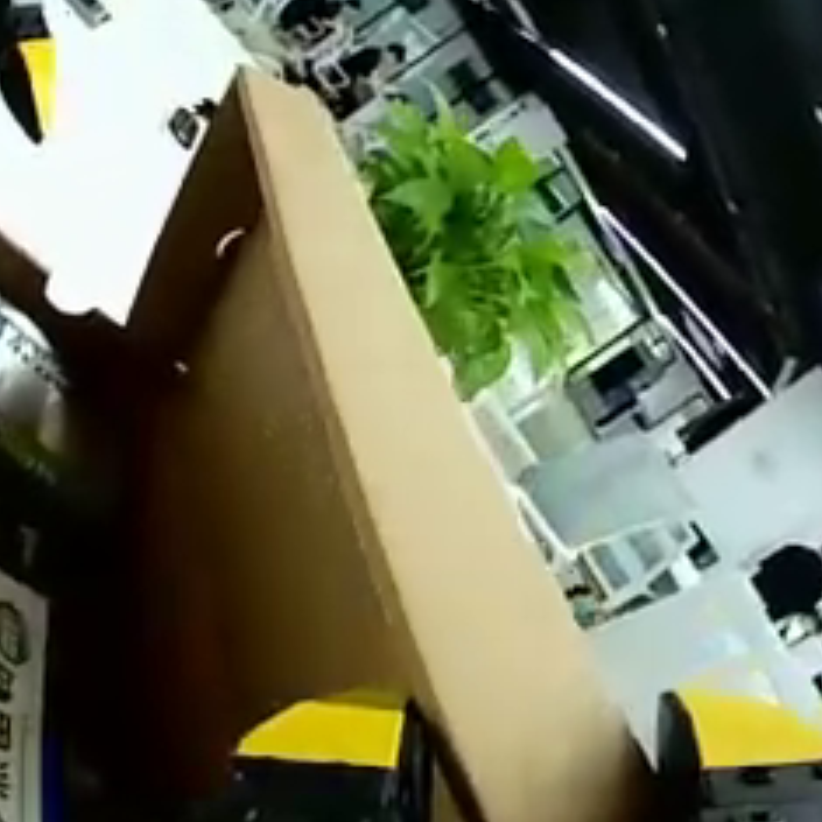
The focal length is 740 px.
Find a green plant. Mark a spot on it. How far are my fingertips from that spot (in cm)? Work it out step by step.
Where the fingertips would meet: at (585, 658), depth ≈ 12.8 cm
Green plant: at (487, 267), depth ≈ 77.5 cm
Forward = object depth − fingertip depth = 77.5 − 12.8 = 64.7 cm
Right of the fingertips ≈ -5.0 cm
Down from the fingertips ≈ -15.1 cm
Straight-line distance = √(forward² + right² + down²) = √(64.7² + (-5.0)² + (-15.1)²) = 66.6 cm
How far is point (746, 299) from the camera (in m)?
5.22
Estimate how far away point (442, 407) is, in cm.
15.8
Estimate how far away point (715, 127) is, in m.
4.36
